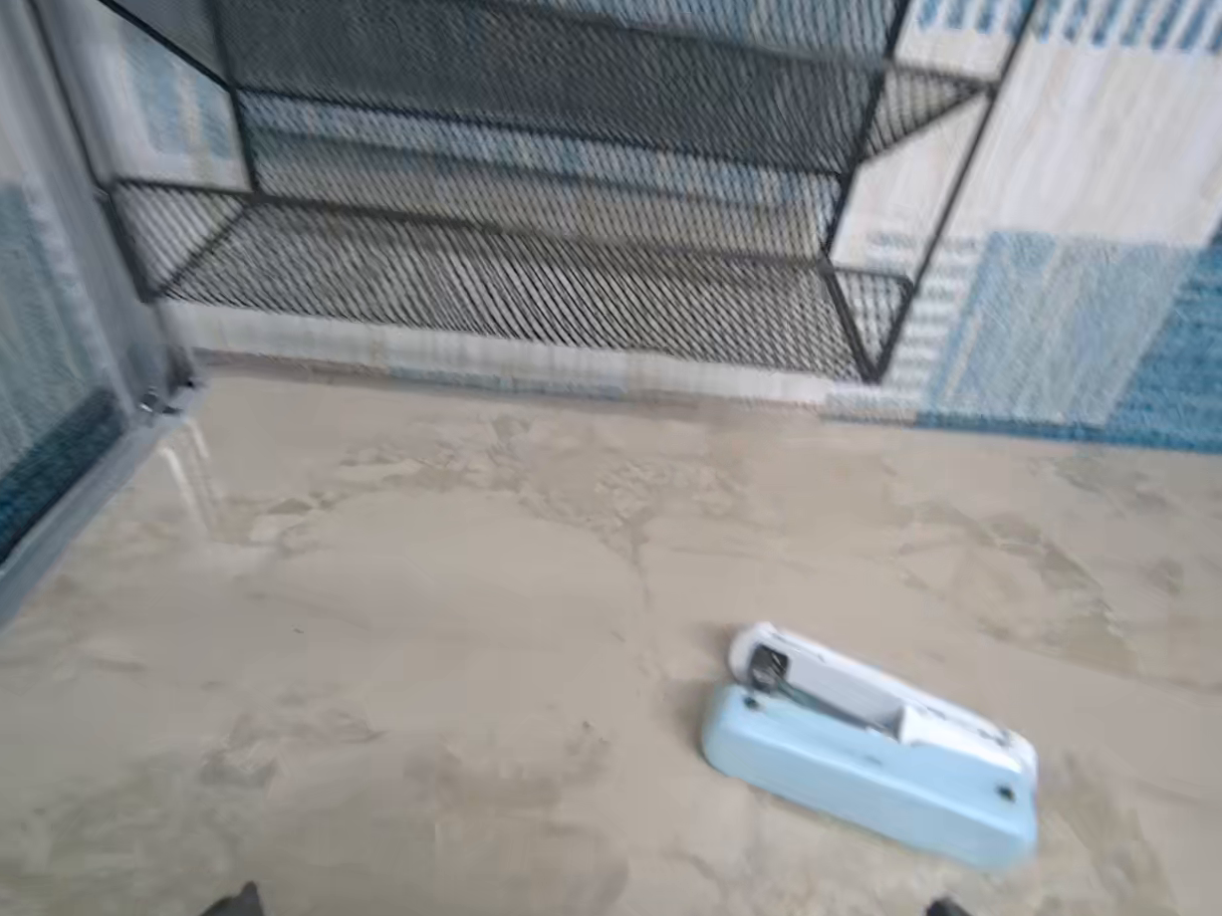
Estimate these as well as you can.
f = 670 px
Q1. depth of the pale blue stapler
Reply in plain English.
A1. The pale blue stapler sits about 219 millimeters away.

Q2. is the pale blue stapler over 72 millimeters wide
A2. No

